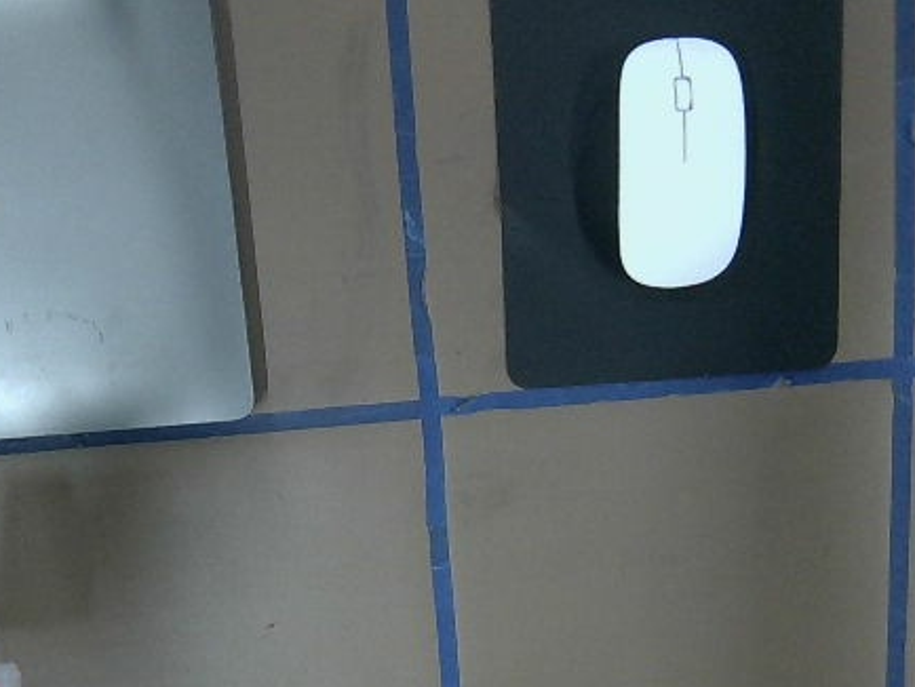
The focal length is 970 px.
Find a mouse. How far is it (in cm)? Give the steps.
Location: (682, 91)
Endpoints: (682, 38), (682, 287)
Size in the image = 287 - 38 = 249 px
Physical size: about 11.4 cm
Distance = focal length * physical size / size in the image = 970 * 11.4 / 249 = 44.4 cm
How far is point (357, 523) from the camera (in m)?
0.51
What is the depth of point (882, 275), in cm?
48.5
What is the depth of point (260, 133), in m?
0.47
